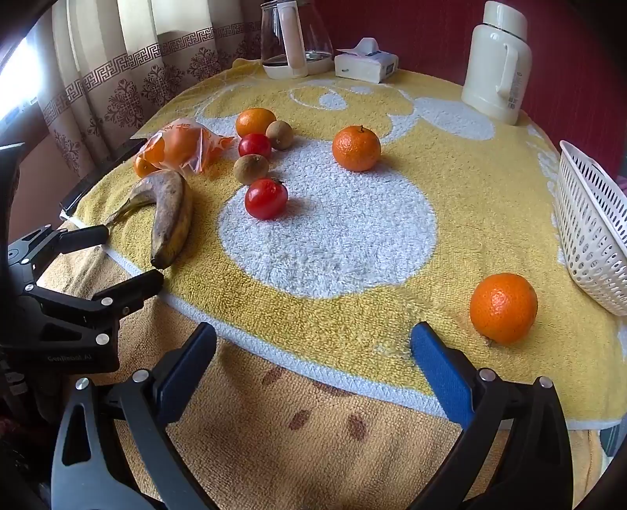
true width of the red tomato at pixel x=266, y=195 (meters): 0.026
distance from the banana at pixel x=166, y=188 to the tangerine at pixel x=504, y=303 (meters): 0.213
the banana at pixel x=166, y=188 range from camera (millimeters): 145
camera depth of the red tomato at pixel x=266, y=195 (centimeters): 14.1
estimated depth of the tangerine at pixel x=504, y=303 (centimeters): 8.3
